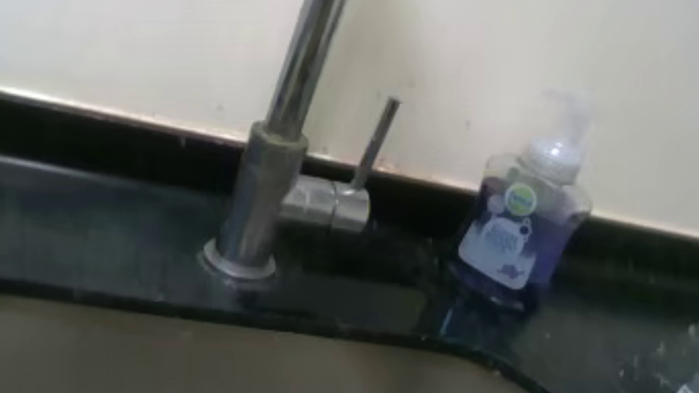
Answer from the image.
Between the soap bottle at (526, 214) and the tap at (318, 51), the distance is 0.207m.
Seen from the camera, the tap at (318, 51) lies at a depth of 0.378m.
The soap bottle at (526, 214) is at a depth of 0.494m.
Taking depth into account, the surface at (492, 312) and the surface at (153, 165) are 0.262m apart.
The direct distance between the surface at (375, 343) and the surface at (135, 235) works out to 0.164m.
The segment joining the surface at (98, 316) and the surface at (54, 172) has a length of 0.152m.
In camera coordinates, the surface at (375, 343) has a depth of 0.405m.
